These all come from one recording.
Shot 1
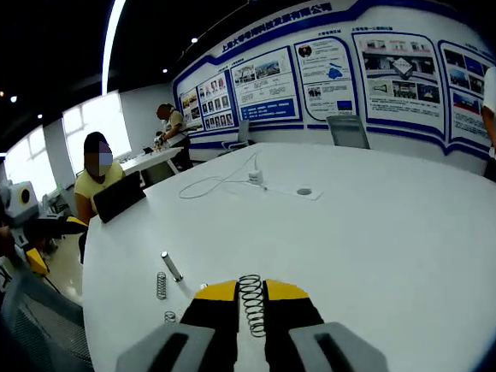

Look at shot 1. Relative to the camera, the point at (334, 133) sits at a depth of 4 feet.
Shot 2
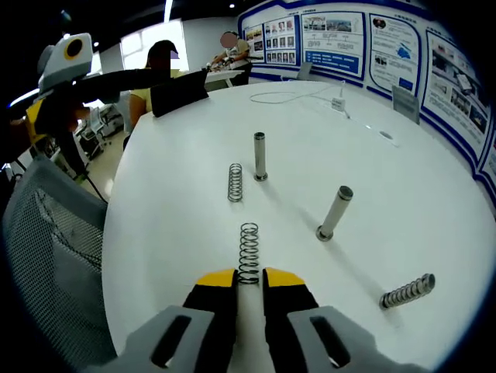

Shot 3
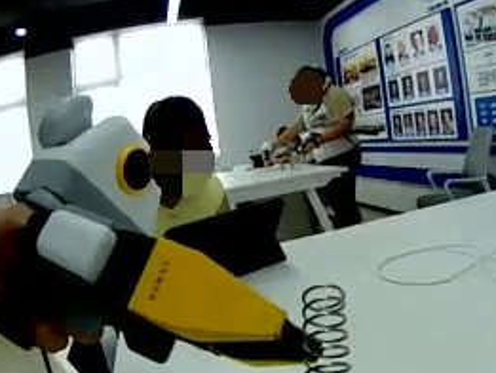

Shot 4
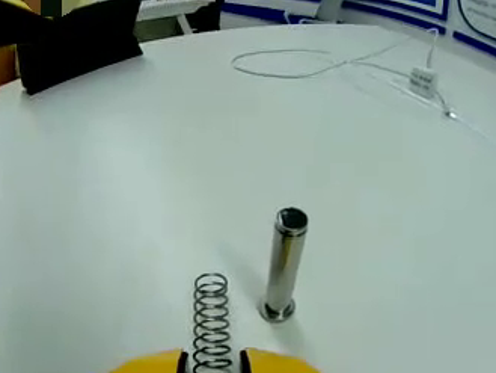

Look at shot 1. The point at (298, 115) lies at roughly 7 feet from the camera.
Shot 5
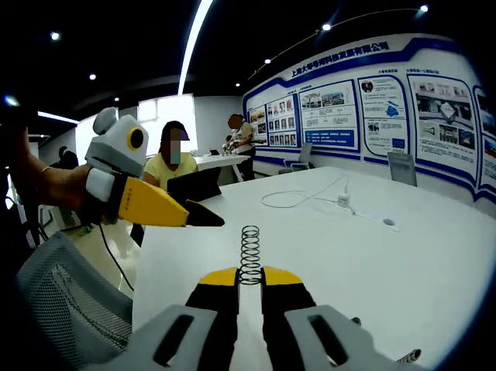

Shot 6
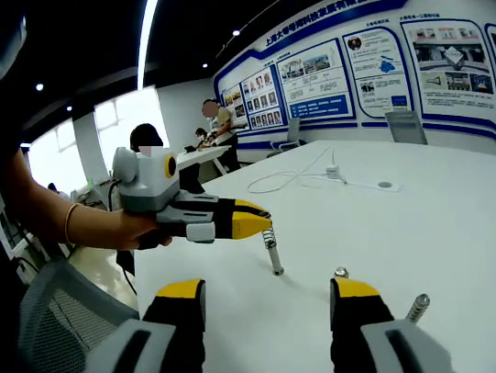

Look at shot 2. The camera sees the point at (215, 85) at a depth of 7 feet.
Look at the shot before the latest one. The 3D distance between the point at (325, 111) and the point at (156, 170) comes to 8 feet.
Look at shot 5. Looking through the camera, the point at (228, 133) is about 16 feet away.
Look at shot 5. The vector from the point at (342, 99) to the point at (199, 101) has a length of 13 feet.
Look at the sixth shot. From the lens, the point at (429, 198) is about 1 foot away.
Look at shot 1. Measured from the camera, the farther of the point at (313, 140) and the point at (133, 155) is the point at (133, 155).
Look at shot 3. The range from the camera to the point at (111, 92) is 15 feet.
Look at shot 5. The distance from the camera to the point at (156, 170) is 3 feet.
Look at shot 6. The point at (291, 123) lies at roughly 9 feet from the camera.
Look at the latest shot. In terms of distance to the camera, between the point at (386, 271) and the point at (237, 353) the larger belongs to the point at (386, 271).
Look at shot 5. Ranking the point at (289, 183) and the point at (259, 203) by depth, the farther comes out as the point at (289, 183).
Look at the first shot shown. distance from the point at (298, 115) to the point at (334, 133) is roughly 4 feet
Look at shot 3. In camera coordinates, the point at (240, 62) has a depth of 16 feet.
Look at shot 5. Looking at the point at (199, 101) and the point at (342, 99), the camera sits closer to the point at (342, 99).
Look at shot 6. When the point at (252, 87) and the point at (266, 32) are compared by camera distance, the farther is the point at (252, 87).
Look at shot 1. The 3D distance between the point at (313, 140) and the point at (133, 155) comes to 14 feet.
